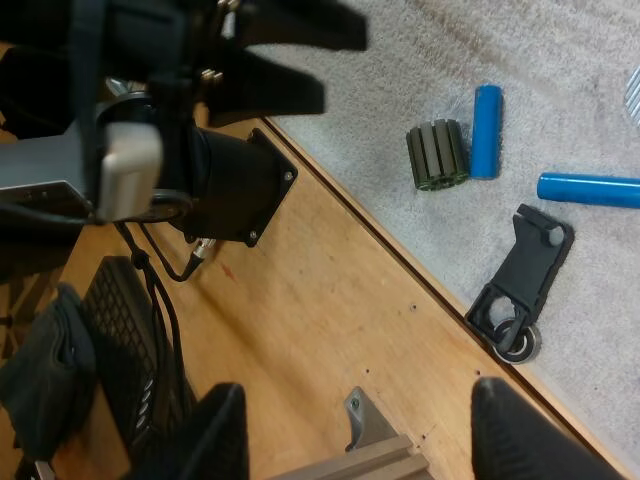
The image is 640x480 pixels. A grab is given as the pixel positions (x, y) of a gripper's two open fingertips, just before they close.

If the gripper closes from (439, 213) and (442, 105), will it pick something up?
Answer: Yes

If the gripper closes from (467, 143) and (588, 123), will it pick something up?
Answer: No

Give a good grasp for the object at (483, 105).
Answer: [[408, 165], [517, 131]]

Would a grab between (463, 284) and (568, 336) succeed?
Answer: Yes

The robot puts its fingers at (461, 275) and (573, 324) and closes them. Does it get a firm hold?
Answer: Yes

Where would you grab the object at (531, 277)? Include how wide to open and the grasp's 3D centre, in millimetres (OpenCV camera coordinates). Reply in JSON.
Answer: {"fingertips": [[486, 266], [562, 305]], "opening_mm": 58, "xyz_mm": [132, 24, 413]}

